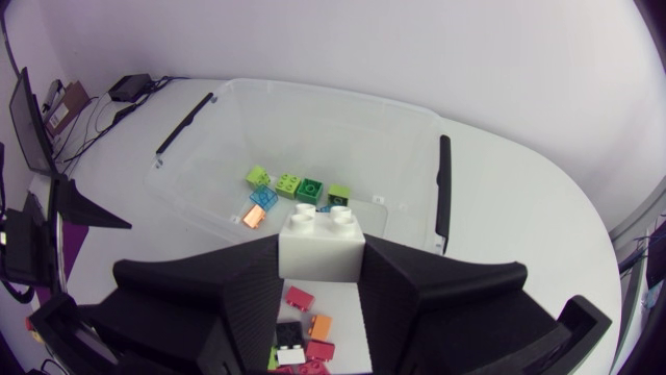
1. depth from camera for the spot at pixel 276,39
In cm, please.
~49.4 cm
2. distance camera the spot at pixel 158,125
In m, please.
~0.530 m
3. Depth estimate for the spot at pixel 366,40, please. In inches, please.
~17.1 in
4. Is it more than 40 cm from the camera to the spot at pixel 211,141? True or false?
false
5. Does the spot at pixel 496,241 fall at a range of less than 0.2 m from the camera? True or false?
false
